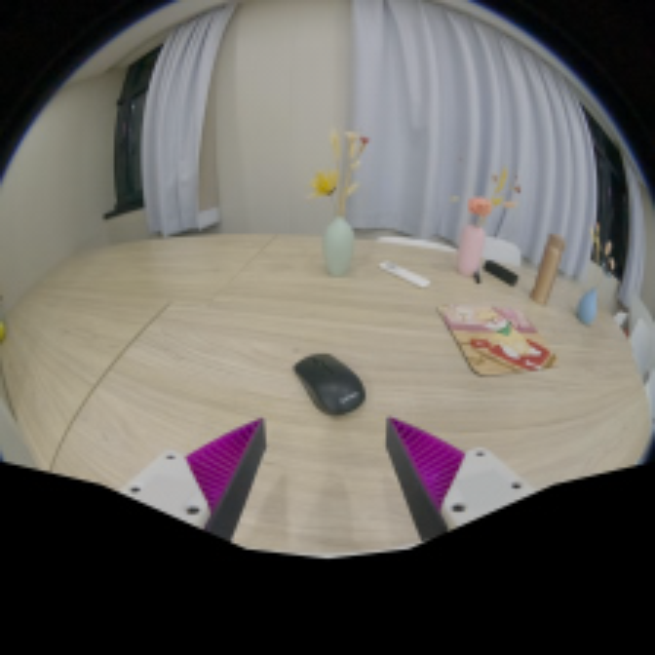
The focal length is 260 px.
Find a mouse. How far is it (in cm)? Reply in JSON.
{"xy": [331, 387], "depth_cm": 28.9}
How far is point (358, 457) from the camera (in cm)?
24.7
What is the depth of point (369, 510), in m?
0.20
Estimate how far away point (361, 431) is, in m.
0.28
